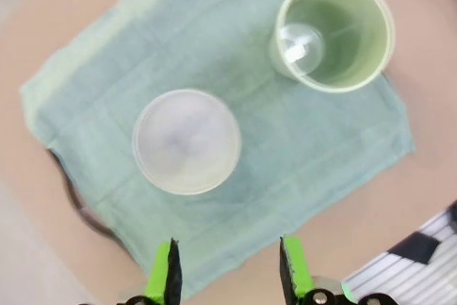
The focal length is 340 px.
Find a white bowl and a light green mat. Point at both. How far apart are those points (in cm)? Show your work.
White bowl: pixel (187, 142), depth ≈ 40.7 cm
Light green mat: pixel (234, 55), depth ≈ 38.4 cm
Gap in the image plane ≈ 11.5 cm
Depth gap = 40.7 - 38.4 = 2.3 cm
Total distance = sqrt(gap in the image plane^2 + depth gap^2) = sqrt(11.5^2 + 2.3^2) = 11.7 cm
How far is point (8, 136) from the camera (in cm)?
40.4
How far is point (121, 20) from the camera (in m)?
0.35
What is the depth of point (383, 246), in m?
0.47
